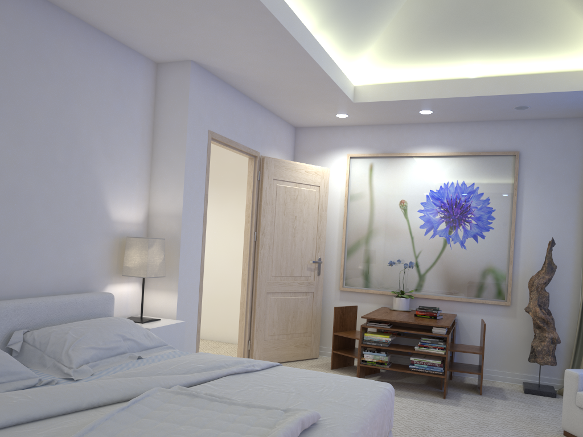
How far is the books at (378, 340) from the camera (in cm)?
443.6
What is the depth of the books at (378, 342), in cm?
443.1
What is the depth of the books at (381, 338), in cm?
443.9
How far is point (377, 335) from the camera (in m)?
4.428
